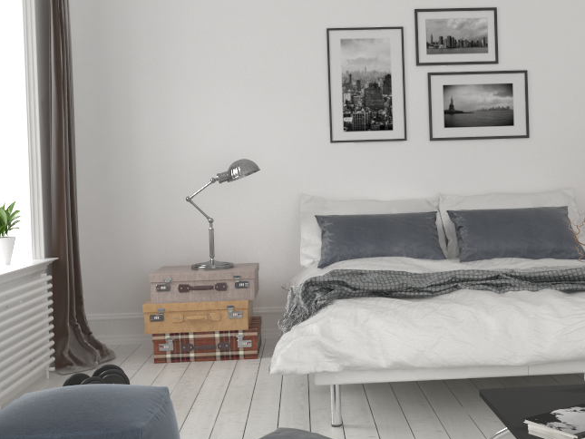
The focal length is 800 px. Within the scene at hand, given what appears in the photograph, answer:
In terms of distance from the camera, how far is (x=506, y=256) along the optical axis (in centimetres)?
503

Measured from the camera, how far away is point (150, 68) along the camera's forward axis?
5688 mm

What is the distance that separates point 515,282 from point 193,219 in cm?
261

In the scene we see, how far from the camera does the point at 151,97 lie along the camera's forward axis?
5697 mm

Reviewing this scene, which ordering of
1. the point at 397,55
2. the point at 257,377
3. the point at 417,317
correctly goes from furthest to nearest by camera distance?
the point at 397,55 → the point at 257,377 → the point at 417,317

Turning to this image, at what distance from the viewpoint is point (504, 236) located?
5.04 m

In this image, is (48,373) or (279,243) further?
(279,243)

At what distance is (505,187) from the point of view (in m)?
5.69

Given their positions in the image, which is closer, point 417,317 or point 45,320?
point 417,317

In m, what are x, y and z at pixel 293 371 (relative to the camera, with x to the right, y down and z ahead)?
(0.01, 0.62, 3.31)

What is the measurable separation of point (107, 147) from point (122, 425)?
11.6 ft

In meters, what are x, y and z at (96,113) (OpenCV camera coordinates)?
(-1.36, -0.74, 5.70)

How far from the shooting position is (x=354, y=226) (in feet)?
16.9

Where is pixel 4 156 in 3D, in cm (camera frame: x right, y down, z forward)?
(-171, -38, 489)

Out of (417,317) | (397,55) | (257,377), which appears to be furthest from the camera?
(397,55)

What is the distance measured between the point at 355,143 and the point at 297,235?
77 centimetres

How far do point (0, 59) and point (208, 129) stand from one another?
1.44 meters

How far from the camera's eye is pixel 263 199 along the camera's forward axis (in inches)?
225

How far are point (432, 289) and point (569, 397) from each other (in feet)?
4.06

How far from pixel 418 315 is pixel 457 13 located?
294cm

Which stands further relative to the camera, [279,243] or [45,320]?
[279,243]

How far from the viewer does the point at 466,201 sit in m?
5.46

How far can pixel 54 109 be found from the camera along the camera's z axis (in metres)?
5.03
